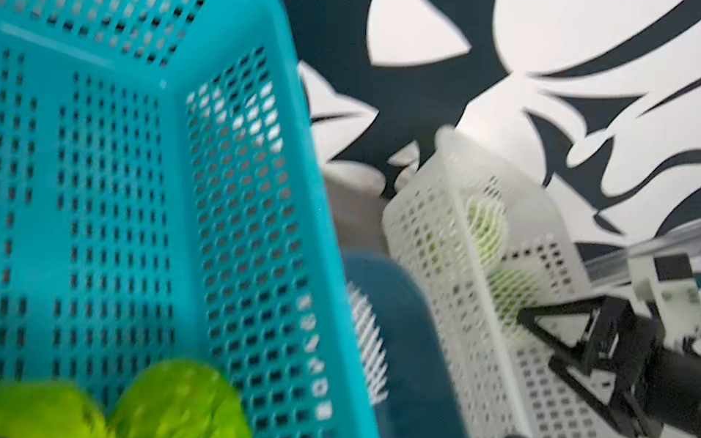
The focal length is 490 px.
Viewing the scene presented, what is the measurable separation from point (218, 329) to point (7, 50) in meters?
0.214

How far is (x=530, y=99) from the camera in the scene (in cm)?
52.2

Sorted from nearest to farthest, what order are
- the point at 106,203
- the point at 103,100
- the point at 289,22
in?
the point at 106,203 → the point at 103,100 → the point at 289,22

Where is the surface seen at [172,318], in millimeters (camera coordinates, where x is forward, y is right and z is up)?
(301, -114, -59)

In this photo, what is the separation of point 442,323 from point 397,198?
131 millimetres

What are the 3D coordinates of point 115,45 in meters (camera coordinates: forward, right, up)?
(0.317, -0.167, 0.117)

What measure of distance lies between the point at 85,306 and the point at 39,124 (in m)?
0.111

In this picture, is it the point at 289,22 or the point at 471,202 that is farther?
the point at 471,202

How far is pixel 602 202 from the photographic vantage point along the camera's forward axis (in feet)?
2.369

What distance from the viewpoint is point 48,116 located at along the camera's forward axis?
275 millimetres

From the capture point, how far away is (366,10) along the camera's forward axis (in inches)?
15.19

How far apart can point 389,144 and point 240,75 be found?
0.230m

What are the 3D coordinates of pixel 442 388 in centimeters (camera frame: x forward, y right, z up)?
(40.0, 6.3, -11.8)

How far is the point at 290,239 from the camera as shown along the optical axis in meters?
0.289

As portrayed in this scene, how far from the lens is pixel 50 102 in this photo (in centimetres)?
27.9

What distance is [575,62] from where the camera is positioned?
1.605 ft

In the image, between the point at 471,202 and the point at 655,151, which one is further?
the point at 655,151

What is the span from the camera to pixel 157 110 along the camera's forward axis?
34.9cm

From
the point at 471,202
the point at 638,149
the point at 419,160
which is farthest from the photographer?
the point at 638,149

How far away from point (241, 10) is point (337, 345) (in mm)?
223

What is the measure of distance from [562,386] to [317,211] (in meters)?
0.415

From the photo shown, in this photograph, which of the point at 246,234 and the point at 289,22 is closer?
the point at 246,234

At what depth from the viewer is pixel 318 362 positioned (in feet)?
0.887
